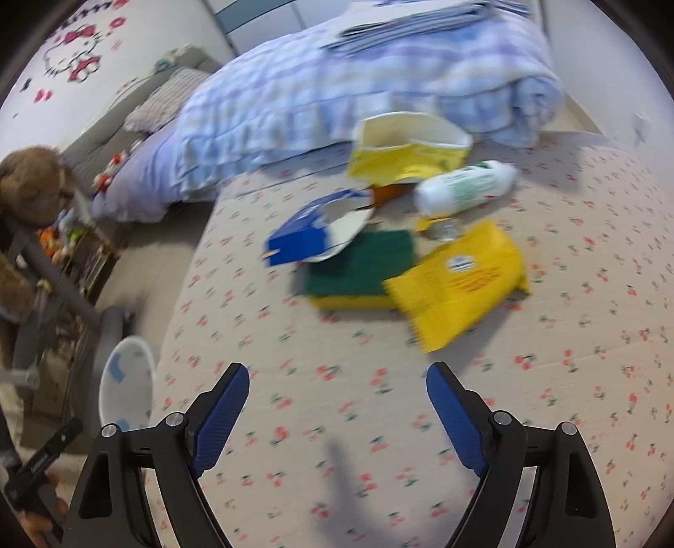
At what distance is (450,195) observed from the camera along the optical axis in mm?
198

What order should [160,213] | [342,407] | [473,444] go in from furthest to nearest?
[160,213]
[342,407]
[473,444]

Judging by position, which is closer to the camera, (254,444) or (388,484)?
(388,484)

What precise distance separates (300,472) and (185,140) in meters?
0.511

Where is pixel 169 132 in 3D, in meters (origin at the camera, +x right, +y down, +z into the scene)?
(-0.537, -0.519, 0.567)

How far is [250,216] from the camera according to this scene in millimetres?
317

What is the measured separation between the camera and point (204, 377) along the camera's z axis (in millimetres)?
225

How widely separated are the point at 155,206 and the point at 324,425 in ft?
3.351

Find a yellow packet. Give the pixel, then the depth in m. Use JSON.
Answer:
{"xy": [459, 283], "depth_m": 0.165}

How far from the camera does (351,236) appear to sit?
7.83 inches

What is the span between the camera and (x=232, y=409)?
0.289 ft

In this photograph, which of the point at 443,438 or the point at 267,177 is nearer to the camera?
the point at 443,438

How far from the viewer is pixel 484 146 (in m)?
0.253

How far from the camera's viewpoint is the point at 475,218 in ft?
0.707

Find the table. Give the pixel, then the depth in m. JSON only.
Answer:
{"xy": [379, 401], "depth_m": 0.173}

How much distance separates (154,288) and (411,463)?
109.3cm

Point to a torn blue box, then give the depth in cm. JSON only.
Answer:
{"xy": [314, 234], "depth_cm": 19.1}

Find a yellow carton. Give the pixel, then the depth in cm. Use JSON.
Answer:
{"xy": [409, 150], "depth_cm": 22.7}

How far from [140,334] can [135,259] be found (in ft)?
1.886

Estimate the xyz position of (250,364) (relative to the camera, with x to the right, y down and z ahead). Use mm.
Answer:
(-79, 60, 217)

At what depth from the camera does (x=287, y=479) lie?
16.1cm

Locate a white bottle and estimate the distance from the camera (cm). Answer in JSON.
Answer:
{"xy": [464, 188], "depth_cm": 19.6}
